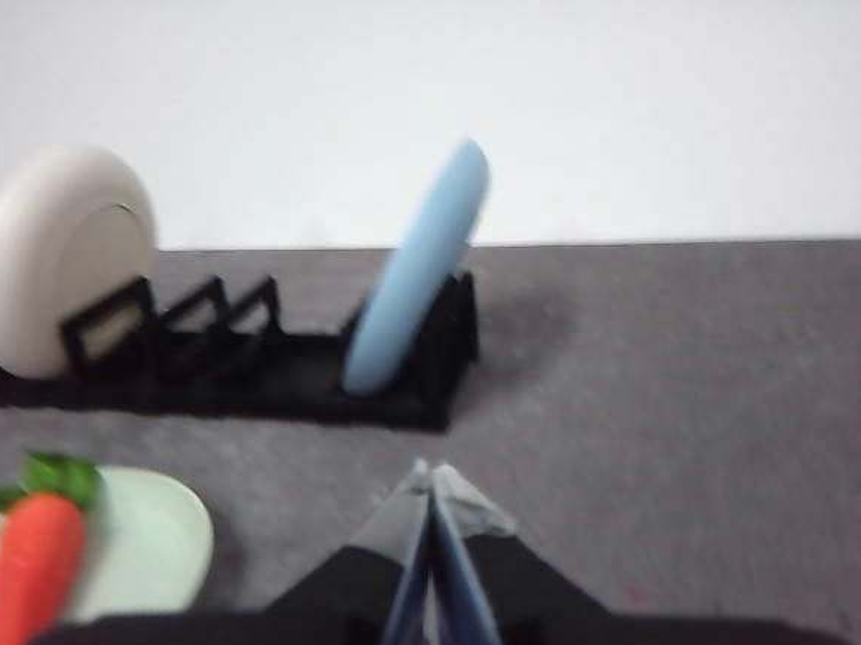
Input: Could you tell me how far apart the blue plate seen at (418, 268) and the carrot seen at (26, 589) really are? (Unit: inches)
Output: 10.3 inches or so.
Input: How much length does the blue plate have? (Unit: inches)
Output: Best guess, 7.0 inches.
